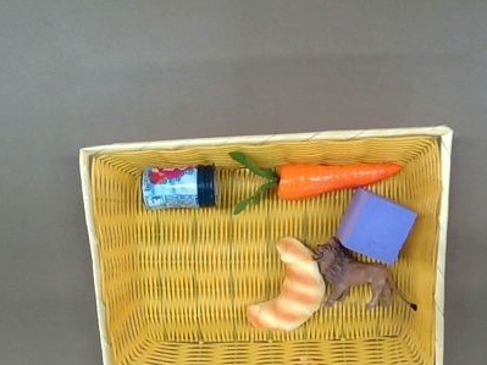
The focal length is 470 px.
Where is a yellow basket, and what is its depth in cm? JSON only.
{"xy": [134, 322], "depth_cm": 58.4}
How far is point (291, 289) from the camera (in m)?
0.56
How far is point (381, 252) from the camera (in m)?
0.51
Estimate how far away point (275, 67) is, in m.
0.54
